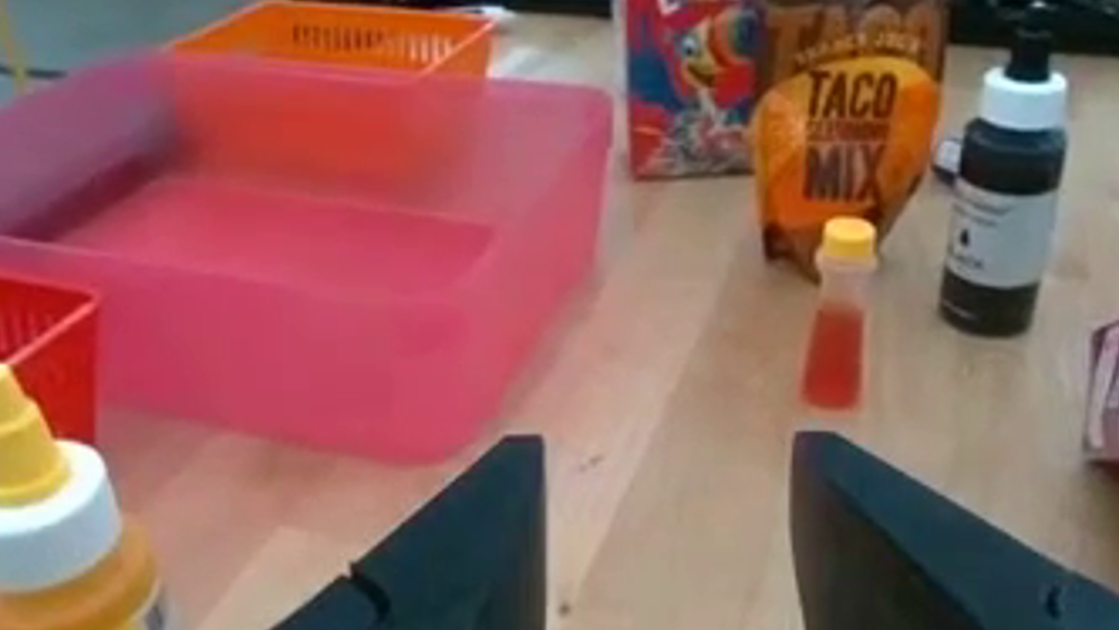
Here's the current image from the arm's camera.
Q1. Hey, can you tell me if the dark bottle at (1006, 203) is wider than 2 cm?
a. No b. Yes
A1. b

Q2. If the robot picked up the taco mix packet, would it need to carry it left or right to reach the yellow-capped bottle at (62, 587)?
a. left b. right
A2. a

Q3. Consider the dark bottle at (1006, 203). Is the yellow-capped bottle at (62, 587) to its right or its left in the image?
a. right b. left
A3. b

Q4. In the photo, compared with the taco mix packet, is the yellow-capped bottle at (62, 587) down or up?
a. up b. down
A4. b

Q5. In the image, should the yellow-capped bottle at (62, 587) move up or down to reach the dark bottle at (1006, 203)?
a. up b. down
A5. a

